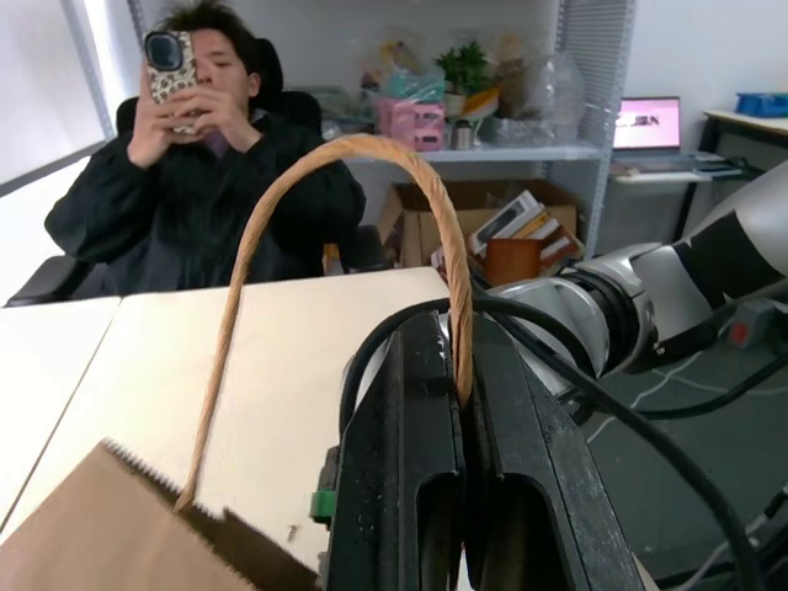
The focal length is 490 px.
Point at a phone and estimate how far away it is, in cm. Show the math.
Location: (172, 73)
Opposite edges: (147, 68), (194, 61)
Size in the image = sqrt((194 - 147)^2 + (68 - 61)^2) = 48 px
True size ≈ 7.8 cm
Distance from the camera = focal length * true size / size in the image = 490 * 7.8 / 48 = 79.6 cm
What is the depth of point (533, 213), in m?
1.383
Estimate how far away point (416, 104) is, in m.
1.401
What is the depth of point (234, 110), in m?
0.829
